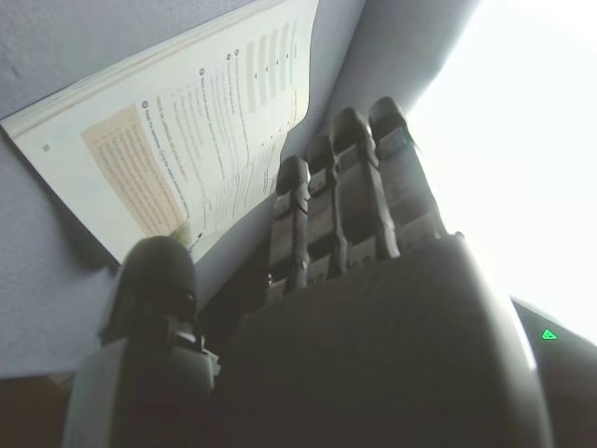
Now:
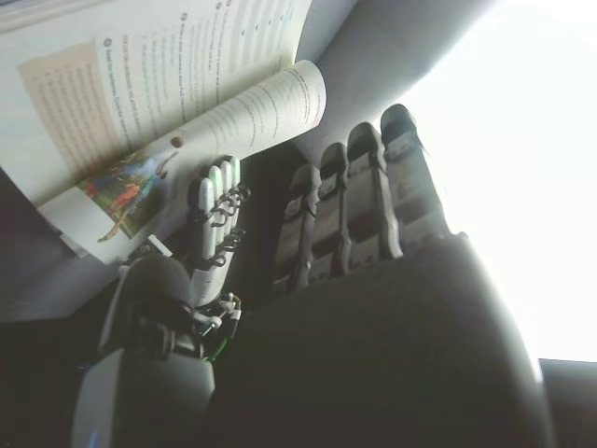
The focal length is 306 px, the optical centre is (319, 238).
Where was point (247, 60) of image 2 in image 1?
[265, 99]
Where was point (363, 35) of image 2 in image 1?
[370, 54]
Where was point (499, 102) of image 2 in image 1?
[520, 78]
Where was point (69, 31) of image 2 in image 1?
[115, 100]
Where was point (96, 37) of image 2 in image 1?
[135, 102]
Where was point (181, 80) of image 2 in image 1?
[211, 127]
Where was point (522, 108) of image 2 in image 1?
[547, 78]
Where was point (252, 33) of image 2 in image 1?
[264, 74]
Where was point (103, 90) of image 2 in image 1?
[148, 144]
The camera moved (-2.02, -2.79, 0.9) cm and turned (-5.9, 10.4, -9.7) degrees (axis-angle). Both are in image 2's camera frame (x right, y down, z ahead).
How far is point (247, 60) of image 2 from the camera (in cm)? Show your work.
Same point in image 1: (265, 99)
Lens distortion: small
Corrected for the turn = (265, 99) rotated by (5.9, -10.4, 9.7) degrees = (231, 39)
Shift in y = 39 - 60 = -21 px
Pixels from centre = 39 - 238 = -199 px
Depth = (focal length * move down - pixels from centre * move ahead) / shift = (306 * (-2.79) - (-199) * 0.9) / (-21) = (-853.74 - (-179.1)) / (-21) = -674.64 / (-21) = 32.1 cm
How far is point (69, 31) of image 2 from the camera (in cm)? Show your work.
Same point in image 1: (115, 100)
Lens distortion: too large to triangulate
Depth by eye ~ 16.1 cm
